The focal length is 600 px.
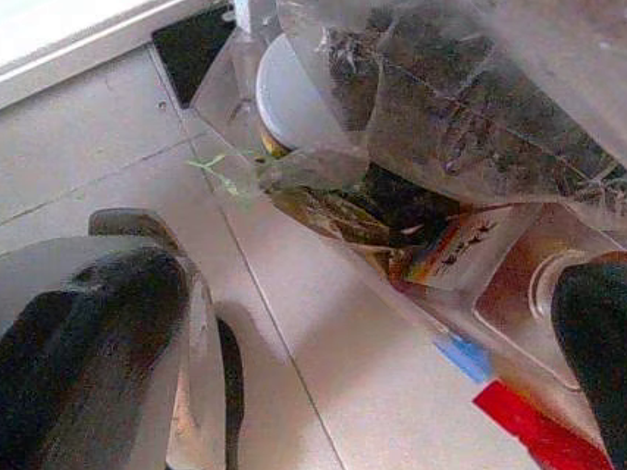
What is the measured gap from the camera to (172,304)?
0.092m

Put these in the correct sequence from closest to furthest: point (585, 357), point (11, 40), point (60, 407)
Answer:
point (60, 407) → point (585, 357) → point (11, 40)

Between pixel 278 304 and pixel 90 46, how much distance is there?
0.970 ft

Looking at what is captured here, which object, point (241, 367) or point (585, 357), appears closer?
point (585, 357)

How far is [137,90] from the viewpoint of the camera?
1.847ft

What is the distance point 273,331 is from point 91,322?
52.7cm

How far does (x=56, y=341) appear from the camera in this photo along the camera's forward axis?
6.2 cm

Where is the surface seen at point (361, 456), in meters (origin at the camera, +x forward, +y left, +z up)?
(0.575, -0.047, -0.215)

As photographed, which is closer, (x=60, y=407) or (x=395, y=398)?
(x=60, y=407)

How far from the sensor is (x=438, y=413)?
579 millimetres

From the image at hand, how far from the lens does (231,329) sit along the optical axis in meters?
0.586

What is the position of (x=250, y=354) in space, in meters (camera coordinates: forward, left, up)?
(0.583, 0.062, -0.117)

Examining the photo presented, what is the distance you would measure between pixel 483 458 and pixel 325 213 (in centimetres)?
40.3

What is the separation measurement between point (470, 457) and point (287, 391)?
190 millimetres

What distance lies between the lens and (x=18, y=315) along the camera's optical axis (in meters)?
0.063

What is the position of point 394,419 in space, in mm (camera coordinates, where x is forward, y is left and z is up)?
(578, -79, -180)

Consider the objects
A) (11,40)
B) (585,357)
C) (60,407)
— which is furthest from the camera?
(11,40)

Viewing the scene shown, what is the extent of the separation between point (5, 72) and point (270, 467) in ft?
1.440

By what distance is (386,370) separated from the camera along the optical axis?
1.914 ft

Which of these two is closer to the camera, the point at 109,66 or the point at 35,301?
the point at 35,301

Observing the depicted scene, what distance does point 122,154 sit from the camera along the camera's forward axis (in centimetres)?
57.2

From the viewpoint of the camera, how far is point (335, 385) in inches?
22.89

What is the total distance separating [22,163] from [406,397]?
0.427 m
